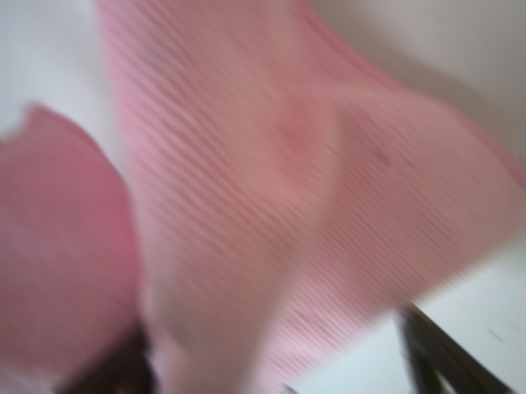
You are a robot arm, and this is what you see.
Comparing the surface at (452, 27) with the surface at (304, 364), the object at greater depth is the surface at (304, 364).
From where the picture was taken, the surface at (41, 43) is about 11.2 centimeters away.
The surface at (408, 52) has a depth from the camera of 7.8 centimeters.
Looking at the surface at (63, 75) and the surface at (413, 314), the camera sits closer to the surface at (413, 314).
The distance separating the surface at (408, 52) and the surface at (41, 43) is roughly 16.2 centimeters.
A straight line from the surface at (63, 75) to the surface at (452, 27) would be 17.0 centimeters long.
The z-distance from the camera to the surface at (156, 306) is 7.0 centimeters.
